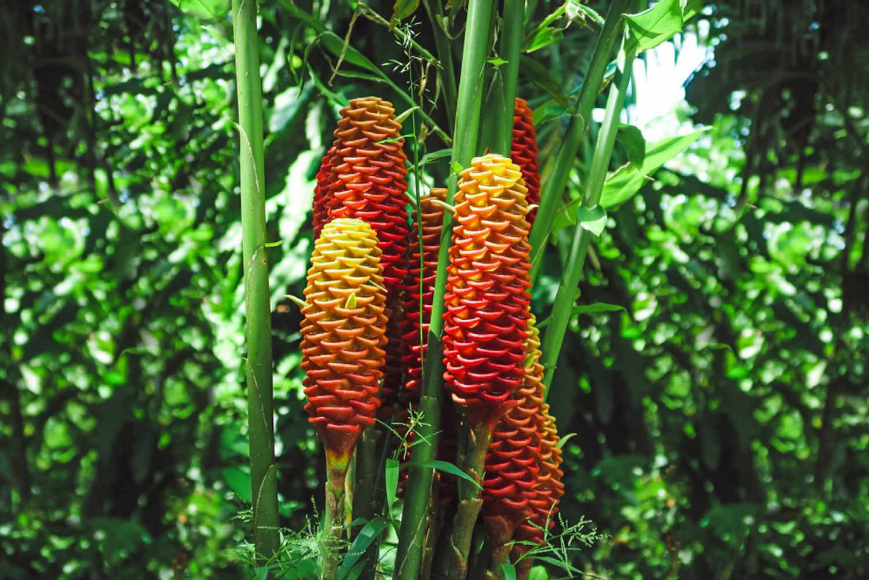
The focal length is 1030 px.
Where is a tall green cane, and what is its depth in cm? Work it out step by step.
Pixel: (589, 204)
Edges: (544, 396), (634, 3)
Apparent size = √((634 − 544)² + (396 − 3)²) = 403 px
Real size ≈ 36.6 cm
Distance = focal length × real size ÷ apparent size = 1030 × 36.6 ÷ 403 = 93.5 cm
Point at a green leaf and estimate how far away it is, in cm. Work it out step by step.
Pixel: (651, 163)
Edges: (601, 201), (707, 127)
Apparent size = √((707 − 601)² + (201 − 127)²) = 129 px
Real size ≈ 12.6 cm
Distance = focal length × real size ÷ apparent size = 1030 × 12.6 ÷ 129 = 100.6 cm
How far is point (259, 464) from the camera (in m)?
0.879
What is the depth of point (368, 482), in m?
0.906
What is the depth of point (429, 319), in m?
0.891
